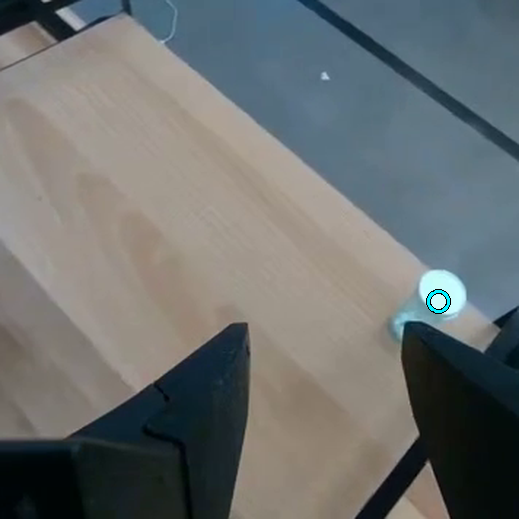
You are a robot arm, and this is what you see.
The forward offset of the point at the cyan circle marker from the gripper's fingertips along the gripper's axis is 0.132 meters.
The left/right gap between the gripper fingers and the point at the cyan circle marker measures 0.068 meters right.
